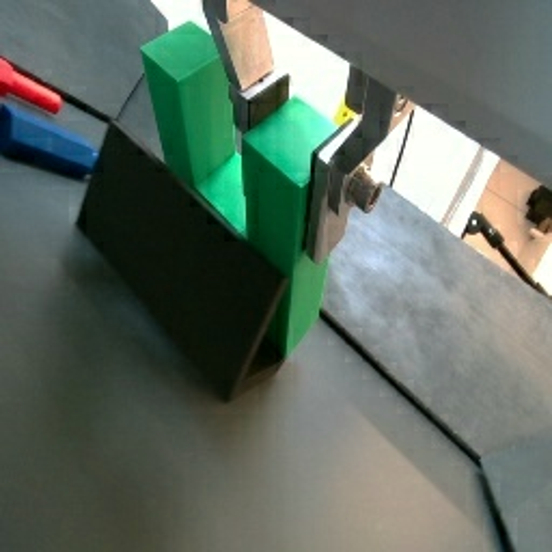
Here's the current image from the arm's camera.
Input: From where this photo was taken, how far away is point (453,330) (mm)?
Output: 367 millimetres
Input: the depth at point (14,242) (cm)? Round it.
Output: 14 centimetres
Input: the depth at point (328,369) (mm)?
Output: 261 millimetres
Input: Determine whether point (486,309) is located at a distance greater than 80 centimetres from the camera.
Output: no
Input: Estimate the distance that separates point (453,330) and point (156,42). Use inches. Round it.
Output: 14 inches
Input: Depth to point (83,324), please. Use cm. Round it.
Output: 13 centimetres
